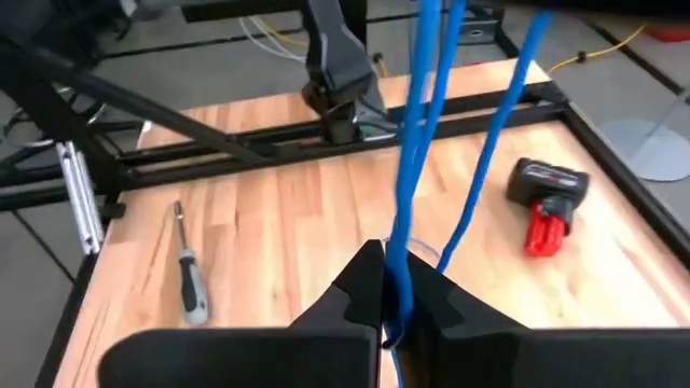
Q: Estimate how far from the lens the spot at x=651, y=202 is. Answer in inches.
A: Its depth is about 17.6 in.
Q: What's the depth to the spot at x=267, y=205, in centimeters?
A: The spot at x=267, y=205 sits about 51.0 cm away.
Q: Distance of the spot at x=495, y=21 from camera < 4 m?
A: yes
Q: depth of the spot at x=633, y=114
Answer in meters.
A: About 1.713 m.
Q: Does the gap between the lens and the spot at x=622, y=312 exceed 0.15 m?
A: yes
